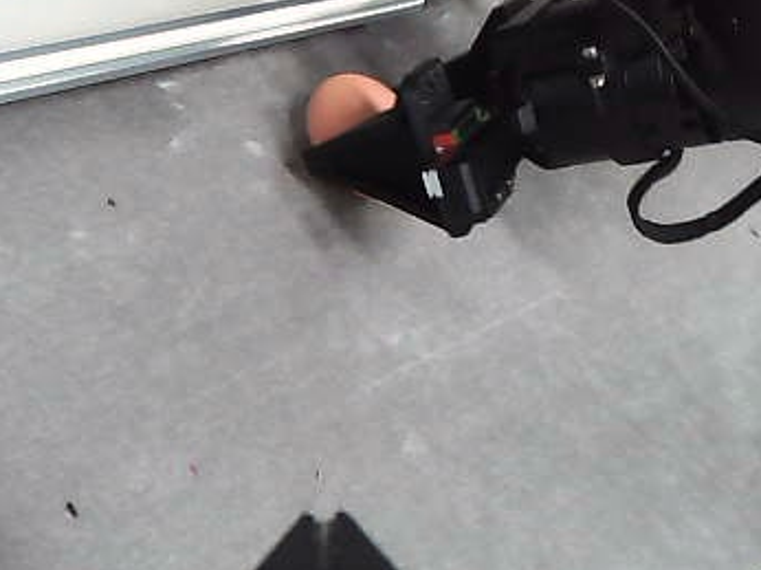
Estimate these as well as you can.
Prompt: What translation of the gripper, in its own frame, lands the fingertips on the egg at (346, 100)?
Response: Right: 7 millimeters; up: 2 millimeters; forward: 323 millimeters

